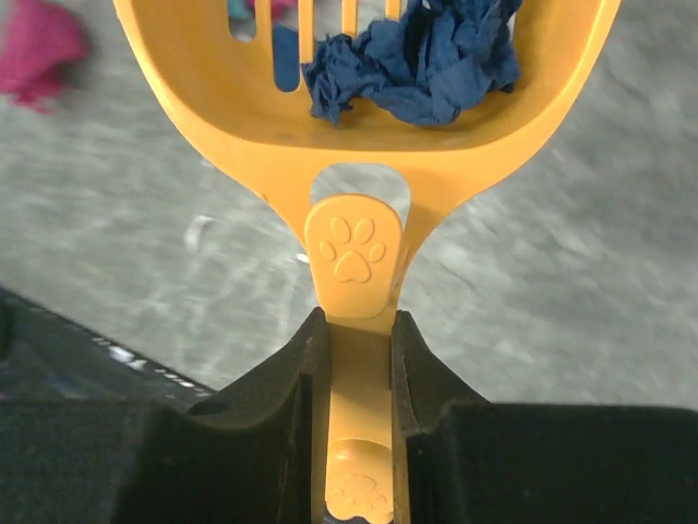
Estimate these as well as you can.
Does point (285, 205) or point (53, 292) sit farther from the camera? -> Point (53, 292).
How far from point (310, 341) is point (53, 292) in cm? -> 38.0 centimetres.
how far away is point (224, 133) from the camera in this shot
Report lengths in cm. -> 10.6 centimetres.
